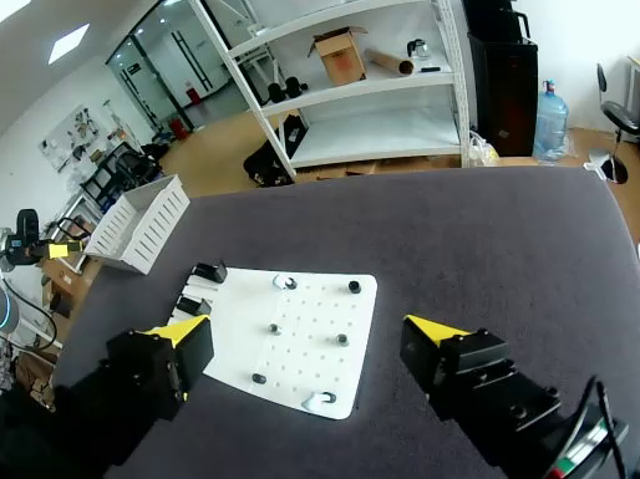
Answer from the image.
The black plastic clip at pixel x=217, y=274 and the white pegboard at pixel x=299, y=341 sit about 6.1 inches from each other.
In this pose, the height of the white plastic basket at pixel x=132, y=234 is 3.2 inches.
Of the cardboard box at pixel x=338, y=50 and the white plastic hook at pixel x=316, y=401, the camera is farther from the cardboard box.
